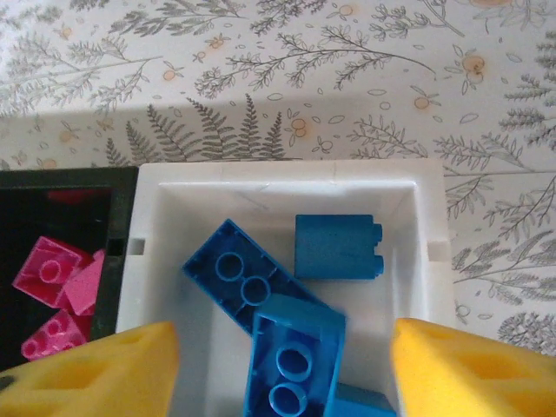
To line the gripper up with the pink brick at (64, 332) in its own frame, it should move 12.0 cm to the left and 6.9 cm down.
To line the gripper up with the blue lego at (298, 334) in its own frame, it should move 0.6 cm to the right and 2.9 cm down.
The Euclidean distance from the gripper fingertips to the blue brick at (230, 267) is 7.1 cm.
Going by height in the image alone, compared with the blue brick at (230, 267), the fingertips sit lower.
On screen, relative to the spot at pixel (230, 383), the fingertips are higher.
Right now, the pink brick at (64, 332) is 15.5 cm from the gripper tips.
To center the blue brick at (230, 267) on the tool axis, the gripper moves 2.4 cm to the left and 2.1 cm down.
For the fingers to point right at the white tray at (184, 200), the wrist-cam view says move up.
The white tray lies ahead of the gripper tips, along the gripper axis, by 6.6 cm.
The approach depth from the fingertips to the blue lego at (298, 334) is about 3.0 cm.
